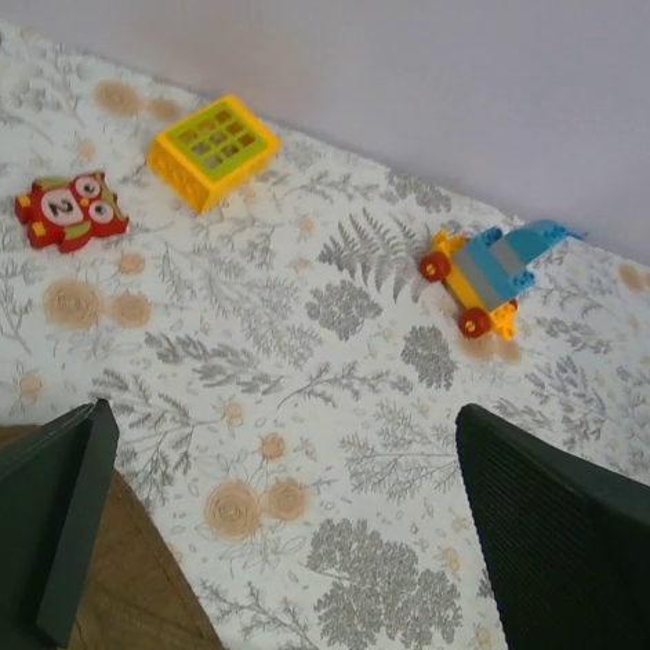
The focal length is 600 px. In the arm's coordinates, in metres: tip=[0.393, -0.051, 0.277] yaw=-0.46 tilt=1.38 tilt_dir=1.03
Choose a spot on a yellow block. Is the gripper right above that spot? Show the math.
Yellow block: at (214, 149)
Where the gripper would land: (113, 552)
Offset right in the image ≈ 0.032 m
Offset up in the image ≈ 0.308 m
Image right, in the arm's axes = (cos(yaw), sin(yaw)) = (cos(-0.46), sin(-0.46)) = (0.896, -0.444)
Image up, in the arm's axes = (-sin(yaw), cos(yaw)) = (0.444, 0.896)
Move = offset right × image right + offset up × image up = 0.032 × (0.896, -0.444) + 0.308 × (0.444, 0.896) = (0.165, 0.262) m
Target = tip + move = (0.393, -0.051) + (0.165, 0.262) = (0.558, 0.211) m
Distance to move = √(0.165² + 0.262²) = 0.310 m
Lined up (within 0.02 m)? 0.310 ≥ 0.02, so no
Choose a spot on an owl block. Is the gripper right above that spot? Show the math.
Owl block: at (69, 210)
Where the gripper would land: (113, 552)
Offset right in the image ≈ -0.066 m
Offset up in the image ≈ 0.225 m
Image right, in the arm's axes = (cos(yaw), sin(yaw)) = (cos(-0.46), sin(-0.46)) = (0.896, -0.444)
Image up, in the arm's axes = (-sin(yaw), cos(yaw)) = (0.444, 0.896)
Move = offset right × image right + offset up × image up = -0.066 × (0.896, -0.444) + 0.225 × (0.444, 0.896) = (0.041, 0.231) m
Target = tip + move = (0.393, -0.051) + (0.041, 0.231) = (0.434, 0.180) m
Distance to move = √(0.041² + 0.231²) = 0.235 m
Lined up (within 0.02 m)? 0.235 ≥ 0.02, so no
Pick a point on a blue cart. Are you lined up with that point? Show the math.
Blue cart: at (489, 275)
Where the gripper would land: (113, 552)
Offset right in the image ≈ 0.285 m
Offset up in the image ≈ 0.243 m
Image right, in the arm's axes = (cos(yaw), sin(yaw)) = (cos(-0.46), sin(-0.46)) = (0.896, -0.444)
Image up, in the arm's axes = (-sin(yaw), cos(yaw)) = (0.444, 0.896)
Move = offset right × image right + offset up × image up = 0.285 × (0.896, -0.444) + 0.243 × (0.444, 0.896) = (0.363, 0.091) m
Target = tip + move = (0.393, -0.051) + (0.363, 0.091) = (0.756, 0.040) m
Distance to move = √(0.363² + 0.091²) = 0.374 m
Lined up (within 0.02 m)? 0.374 ≥ 0.02, so no
